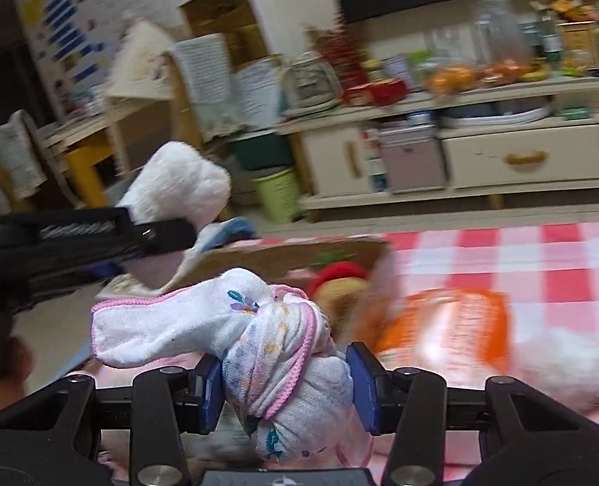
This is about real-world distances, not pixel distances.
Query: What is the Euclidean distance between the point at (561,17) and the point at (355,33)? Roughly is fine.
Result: Approx. 0.7 m.
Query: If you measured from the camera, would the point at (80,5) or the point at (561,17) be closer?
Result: The point at (561,17).
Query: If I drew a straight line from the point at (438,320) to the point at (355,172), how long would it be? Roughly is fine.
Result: Approx. 1.2 m.
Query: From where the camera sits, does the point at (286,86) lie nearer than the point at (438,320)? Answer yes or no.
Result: No.
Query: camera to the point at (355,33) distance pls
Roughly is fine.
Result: Approx. 1.4 m.
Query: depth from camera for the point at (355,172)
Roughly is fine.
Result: Approx. 1.4 m.
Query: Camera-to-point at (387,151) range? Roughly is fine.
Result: Approx. 1.3 m.
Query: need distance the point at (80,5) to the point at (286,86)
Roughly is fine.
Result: Approx. 1.5 m.
